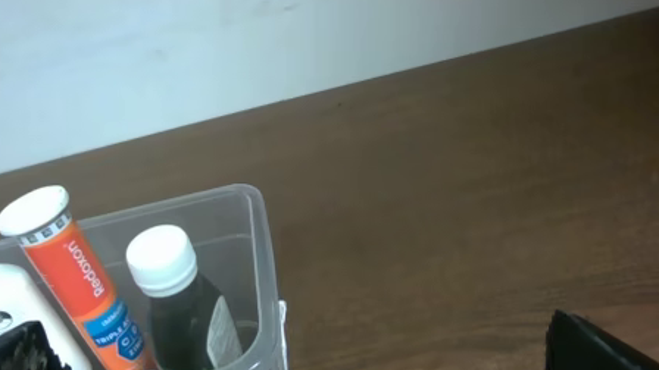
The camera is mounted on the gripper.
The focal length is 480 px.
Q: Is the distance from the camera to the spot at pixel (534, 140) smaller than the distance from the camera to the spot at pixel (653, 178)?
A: No.
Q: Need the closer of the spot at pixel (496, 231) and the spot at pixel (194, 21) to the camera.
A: The spot at pixel (496, 231).
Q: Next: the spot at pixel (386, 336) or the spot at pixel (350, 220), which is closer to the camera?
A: The spot at pixel (386, 336).
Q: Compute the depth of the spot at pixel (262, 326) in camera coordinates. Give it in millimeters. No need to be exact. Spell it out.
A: One hundred ninety-one millimetres.
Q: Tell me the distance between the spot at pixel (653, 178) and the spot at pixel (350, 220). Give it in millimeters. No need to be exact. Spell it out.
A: Two hundred twenty-eight millimetres.
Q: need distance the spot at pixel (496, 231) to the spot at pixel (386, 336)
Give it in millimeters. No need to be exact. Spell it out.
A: One hundred twenty-two millimetres.
